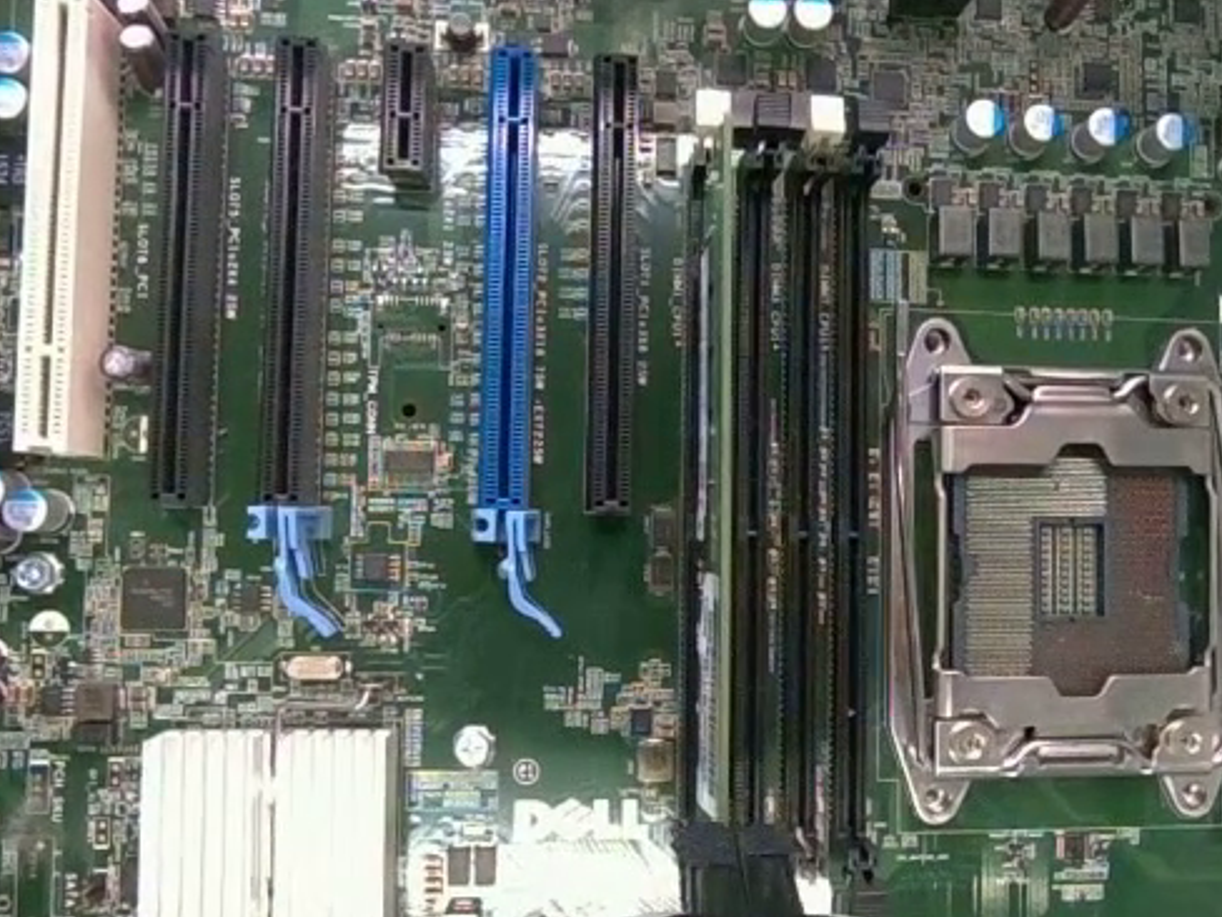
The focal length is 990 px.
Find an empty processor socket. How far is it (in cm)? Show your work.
Position in the image: (1075, 554)
Edges: (1069, 374), (1069, 777)
Size in the image = 777 - 374 = 403 px
Physical size ~ 8.3 cm
Distance = focal length * physical size / size in the image = 990 * 8.3 / 403 = 20.4 cm
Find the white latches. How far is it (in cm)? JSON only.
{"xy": [825, 116], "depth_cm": 18.7}
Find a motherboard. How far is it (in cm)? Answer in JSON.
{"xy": [414, 377], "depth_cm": 19.6}
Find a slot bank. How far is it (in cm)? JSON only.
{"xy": [780, 477], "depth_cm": 20.0}
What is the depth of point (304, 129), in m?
0.19
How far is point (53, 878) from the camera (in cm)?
18.5
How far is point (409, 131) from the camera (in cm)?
19.0
